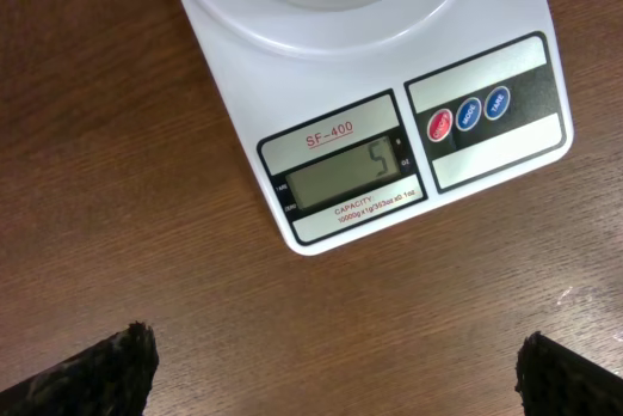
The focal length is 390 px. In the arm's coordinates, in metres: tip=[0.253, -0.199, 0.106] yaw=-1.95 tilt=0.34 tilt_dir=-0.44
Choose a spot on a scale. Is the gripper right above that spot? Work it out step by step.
Scale: pixel (395, 96)
Where the gripper would land: (337, 254)
Offset right in the picture ≈ 0.026 m
Offset up in the picture ≈ 0.079 m
Picture right, in the arm's axes = (cos(yaw), sin(yaw)) = (cos(-1.95), sin(-1.95)) = (-0.370, -0.929)
Picture up, in the arm's axes = (-sin(yaw), cos(yaw)) = (0.929, -0.370)
Move = offset right × picture right + offset up × picture up = 0.026 × (-0.370, -0.929) + 0.079 × (0.929, -0.370) = (0.064, -0.053) m
Goal = tip + move = (0.253, -0.199) + (0.064, -0.053) = (0.317, -0.252) m
Distance to move = √(0.064² + (-0.053)²) = 0.083 m
Lined up (within 0.02 m)? 0.083 ≥ 0.02, so no
